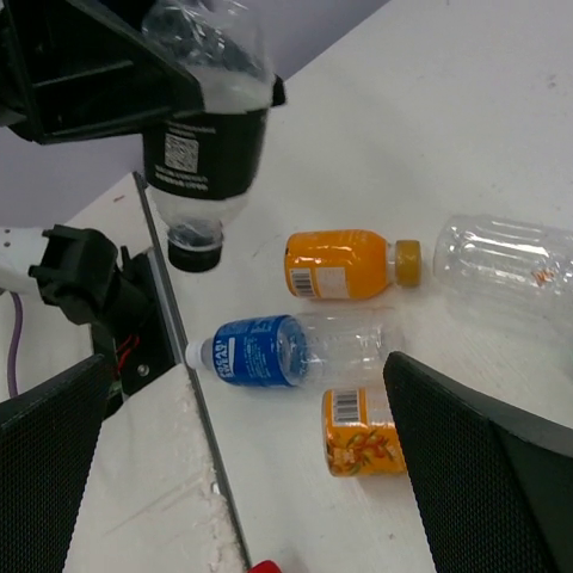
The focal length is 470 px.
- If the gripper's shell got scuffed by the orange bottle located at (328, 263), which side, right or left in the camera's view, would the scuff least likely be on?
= left
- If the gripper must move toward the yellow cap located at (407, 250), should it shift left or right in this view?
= right
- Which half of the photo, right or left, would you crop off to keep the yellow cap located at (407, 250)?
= left
